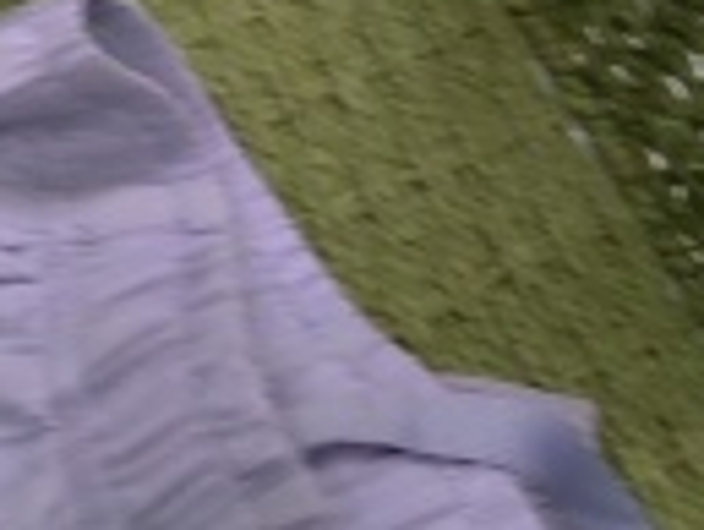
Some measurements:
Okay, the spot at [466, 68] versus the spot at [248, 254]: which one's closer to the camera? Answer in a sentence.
Depth-wise, of the spot at [466, 68] and the spot at [248, 254], the nearer is the spot at [248, 254].
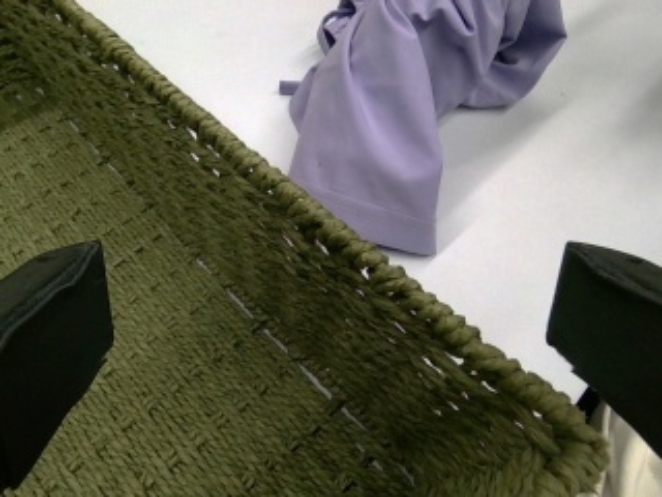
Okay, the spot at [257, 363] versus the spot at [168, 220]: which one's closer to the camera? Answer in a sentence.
Depth-wise, of the spot at [257, 363] and the spot at [168, 220], the nearer is the spot at [257, 363].
